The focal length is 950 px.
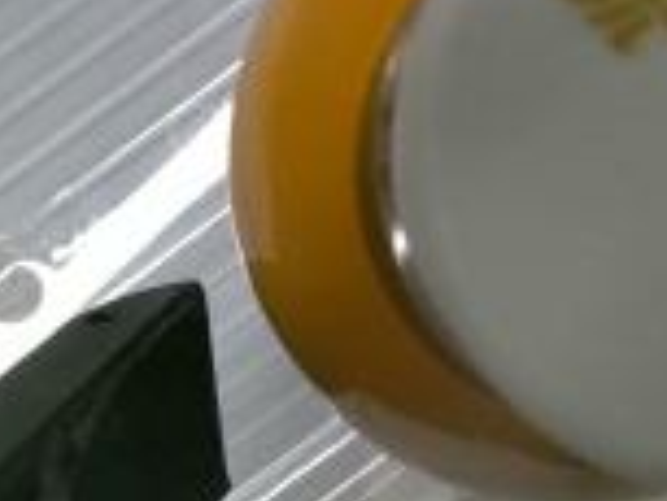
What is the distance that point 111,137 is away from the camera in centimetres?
21.1

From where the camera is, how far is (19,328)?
216 mm

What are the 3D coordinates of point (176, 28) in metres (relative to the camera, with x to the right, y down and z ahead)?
(-0.031, -0.046, 0.208)

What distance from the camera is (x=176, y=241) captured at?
0.692 feet

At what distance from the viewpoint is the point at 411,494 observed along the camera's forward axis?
0.686 feet

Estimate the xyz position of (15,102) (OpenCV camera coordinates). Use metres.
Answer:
(-0.064, -0.030, 0.213)

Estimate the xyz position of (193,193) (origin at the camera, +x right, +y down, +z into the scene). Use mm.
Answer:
(-28, -12, 210)

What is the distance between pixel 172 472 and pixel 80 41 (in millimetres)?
141

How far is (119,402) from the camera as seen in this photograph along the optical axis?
8.2 centimetres

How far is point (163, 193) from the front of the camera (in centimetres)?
21.1

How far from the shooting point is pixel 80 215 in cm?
21.3

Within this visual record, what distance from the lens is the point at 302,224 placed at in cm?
9.1

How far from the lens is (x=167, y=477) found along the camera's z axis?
8.9cm
